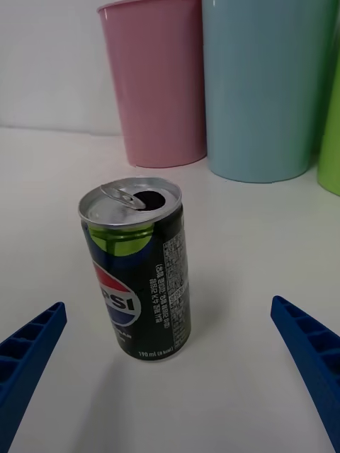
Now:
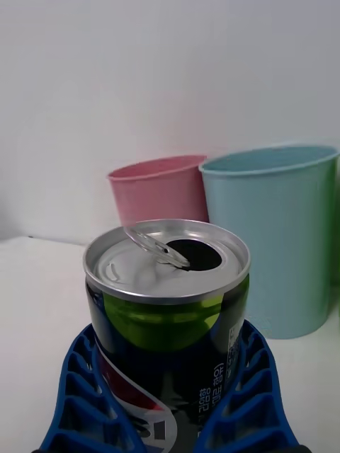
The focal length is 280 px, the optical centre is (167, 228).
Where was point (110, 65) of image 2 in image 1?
out of view
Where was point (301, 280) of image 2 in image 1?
[289, 115]
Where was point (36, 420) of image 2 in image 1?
[24, 231]
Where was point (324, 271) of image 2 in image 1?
[311, 111]
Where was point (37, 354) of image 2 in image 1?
[22, 196]
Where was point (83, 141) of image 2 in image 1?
out of view
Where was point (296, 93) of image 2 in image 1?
out of view
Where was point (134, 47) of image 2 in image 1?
out of view
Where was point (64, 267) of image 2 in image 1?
[46, 145]
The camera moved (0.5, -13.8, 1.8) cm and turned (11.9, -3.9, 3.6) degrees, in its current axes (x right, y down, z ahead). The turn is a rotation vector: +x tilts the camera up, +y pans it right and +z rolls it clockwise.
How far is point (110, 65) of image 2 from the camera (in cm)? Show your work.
Same point in image 1: out of view, so can't triangulate
Estimated depth ≈ 50.2 cm
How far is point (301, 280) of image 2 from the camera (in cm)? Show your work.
Same point in image 1: (289, 115)
Lens distortion: small
Without the rotation = (289, 115) rotated by (-11.9, 3.9, -3.6) degrees = (299, 168)
Disparity in y = 168 − 280 = -112 px
Pixels from centre = 168 − 228 = -60 px
Depth = (focal length × move down − pixels from centre × move ahead) ÷ disparity = (280 × (-13.8) − (-60) × 1.8) ÷ (-112) = (-3864 − (-108)) ÷ (-112) = -3756 ÷ (-112) = 33.5 cm
